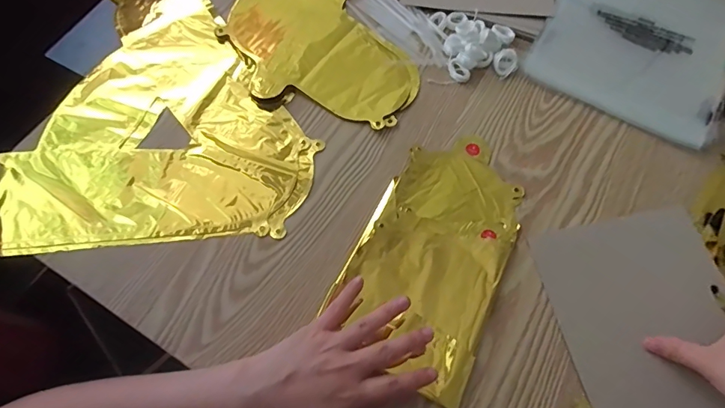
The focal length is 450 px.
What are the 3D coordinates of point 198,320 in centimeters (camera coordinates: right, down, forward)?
(-15.3, 10.8, 41.5)

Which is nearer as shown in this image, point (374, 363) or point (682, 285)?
point (374, 363)

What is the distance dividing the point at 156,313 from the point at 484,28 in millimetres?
474

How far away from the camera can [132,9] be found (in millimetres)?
571

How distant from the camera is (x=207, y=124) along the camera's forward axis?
0.496m

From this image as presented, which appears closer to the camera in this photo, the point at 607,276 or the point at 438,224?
the point at 438,224

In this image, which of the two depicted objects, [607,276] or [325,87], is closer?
[325,87]

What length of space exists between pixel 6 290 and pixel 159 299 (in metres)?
0.796

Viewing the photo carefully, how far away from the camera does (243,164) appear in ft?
1.574

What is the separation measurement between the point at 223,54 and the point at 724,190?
1.906ft

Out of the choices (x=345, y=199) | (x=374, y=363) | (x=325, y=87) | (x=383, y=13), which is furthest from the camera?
(x=383, y=13)

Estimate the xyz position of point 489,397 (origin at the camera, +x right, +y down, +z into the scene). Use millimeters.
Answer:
(110, 169, 400)

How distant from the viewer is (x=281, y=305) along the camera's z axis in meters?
0.425

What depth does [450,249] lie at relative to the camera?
17.57 inches

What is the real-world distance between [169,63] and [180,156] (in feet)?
0.428

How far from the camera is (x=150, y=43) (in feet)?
1.776

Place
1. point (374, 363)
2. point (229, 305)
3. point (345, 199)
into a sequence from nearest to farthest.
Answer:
1. point (374, 363)
2. point (229, 305)
3. point (345, 199)

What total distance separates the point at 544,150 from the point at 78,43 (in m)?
0.589

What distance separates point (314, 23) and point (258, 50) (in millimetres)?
79

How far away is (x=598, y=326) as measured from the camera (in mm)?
600

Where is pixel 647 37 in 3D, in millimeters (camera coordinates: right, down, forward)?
(347, -203, 552)

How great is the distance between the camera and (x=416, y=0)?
0.571 m

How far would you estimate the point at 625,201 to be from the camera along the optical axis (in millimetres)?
478
